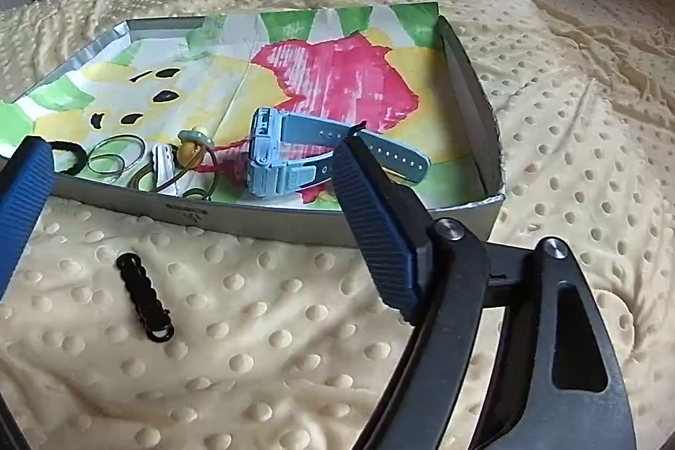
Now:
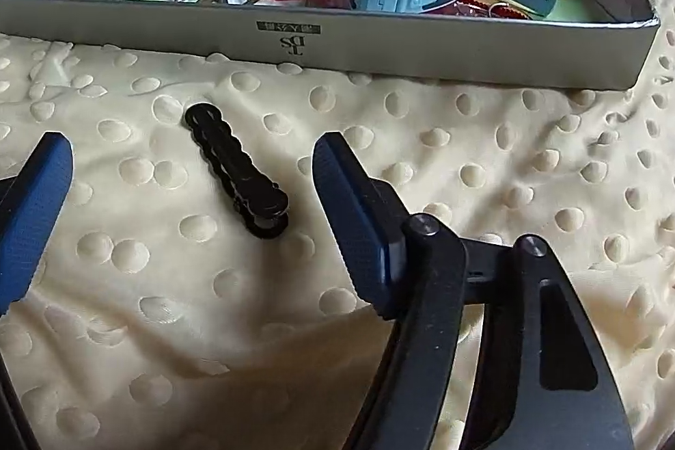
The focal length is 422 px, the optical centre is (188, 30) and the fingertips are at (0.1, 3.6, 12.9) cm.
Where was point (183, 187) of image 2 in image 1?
[110, 307]
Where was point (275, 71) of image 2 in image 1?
[183, 232]
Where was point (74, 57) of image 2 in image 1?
[48, 207]
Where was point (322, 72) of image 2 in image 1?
[218, 234]
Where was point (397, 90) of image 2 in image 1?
[269, 251]
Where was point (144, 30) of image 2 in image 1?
[96, 196]
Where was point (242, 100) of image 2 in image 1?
[156, 253]
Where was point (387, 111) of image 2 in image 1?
[259, 265]
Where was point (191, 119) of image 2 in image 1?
[121, 263]
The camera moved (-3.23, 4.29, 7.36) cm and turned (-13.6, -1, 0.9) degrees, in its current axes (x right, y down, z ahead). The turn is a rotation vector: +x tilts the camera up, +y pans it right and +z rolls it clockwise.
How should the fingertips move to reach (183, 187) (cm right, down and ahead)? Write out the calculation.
Same point in image 1: (110, 307)
Lens distortion: too large to triangulate
Depth by eye ≈ 13.0 cm
Right of the camera ≈ -0.2 cm
Down from the camera ≈ 5.1 cm
Offset = (right, down, depth) − fingertips = (-0.2, 5.1, 13.0) − (0.1, 3.6, 12.9) = (-0.3, 1.5, 0.1) cm
If I closed now, would that point be between the fingertips? maybe
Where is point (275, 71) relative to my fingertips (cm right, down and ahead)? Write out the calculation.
Same point in image 1: (183, 232)
Lens distortion: large, but it mostly cancels out here
With the camera's turn undone = (183, 232) rotated by (13.6, 1, -0.9) degrees = (193, 120)
Shift in x = 193 − 275 = -82 px
Pixels from centre = 193 − 188 = 5 px
Depth = (focal length × move right − pixels from centre × move ahead) / shift = (422 × (-3.23) − 5 × 7.36) / (-82) = (-1363.06 − 36.8) / (-82) = -1399.86 / (-82) = 17.1 cm
Right of the camera = (x − centre x) × depth / focal length = (275 − 188) × 17.1 / 422 = 3.5 cm
Down from the camera = (y − centre y) × depth / focal length = (71 − 30) × 17.1 / 422 = 1.7 cm
Offset = (right, down, depth) − fingertips = (3.5, 1.7, 17.1) − (0.1, 3.6, 12.9) = (3.4, -1.9, 4.2) cm
If I closed now, would that point be between the fingertips? no
